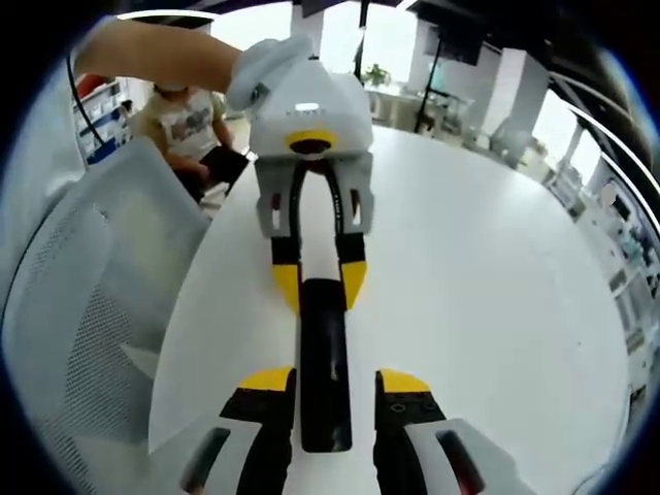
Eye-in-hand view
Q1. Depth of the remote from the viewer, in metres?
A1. 0.150

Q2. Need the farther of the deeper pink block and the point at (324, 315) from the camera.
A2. not in view

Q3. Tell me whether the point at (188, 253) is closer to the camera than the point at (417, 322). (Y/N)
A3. N

